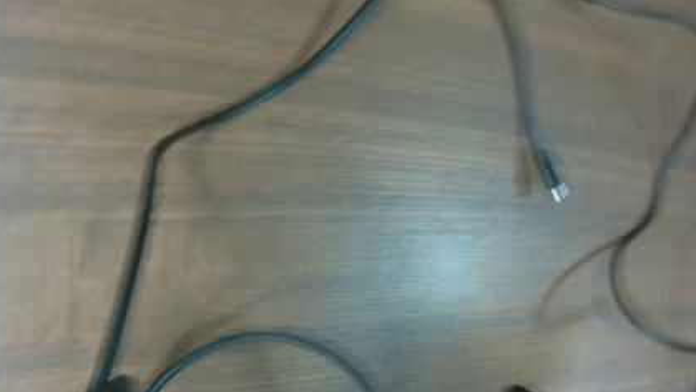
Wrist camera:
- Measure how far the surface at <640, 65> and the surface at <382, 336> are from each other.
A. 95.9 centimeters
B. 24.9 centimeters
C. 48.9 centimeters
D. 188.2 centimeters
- B. 24.9 centimeters
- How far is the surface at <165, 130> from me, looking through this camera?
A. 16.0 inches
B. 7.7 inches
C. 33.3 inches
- B. 7.7 inches
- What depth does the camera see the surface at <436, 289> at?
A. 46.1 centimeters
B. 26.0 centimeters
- B. 26.0 centimeters
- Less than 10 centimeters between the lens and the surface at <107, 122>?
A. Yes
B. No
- B. No
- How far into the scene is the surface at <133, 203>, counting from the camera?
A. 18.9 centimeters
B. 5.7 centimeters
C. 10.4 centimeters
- A. 18.9 centimeters
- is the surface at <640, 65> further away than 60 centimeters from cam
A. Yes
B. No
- B. No
